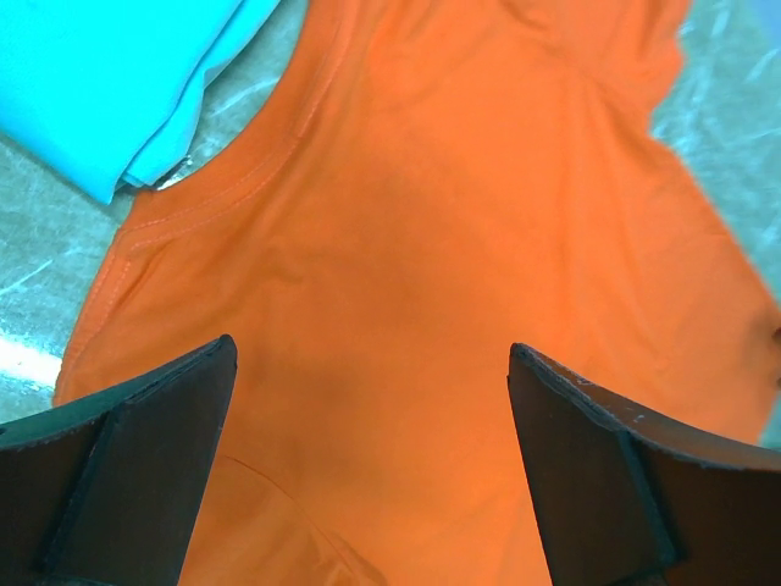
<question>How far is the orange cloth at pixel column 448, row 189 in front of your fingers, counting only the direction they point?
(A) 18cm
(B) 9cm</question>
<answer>A</answer>
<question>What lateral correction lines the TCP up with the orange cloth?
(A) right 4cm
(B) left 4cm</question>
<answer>A</answer>
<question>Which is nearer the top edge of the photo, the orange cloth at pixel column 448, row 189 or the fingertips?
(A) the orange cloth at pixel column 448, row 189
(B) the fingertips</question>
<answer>A</answer>
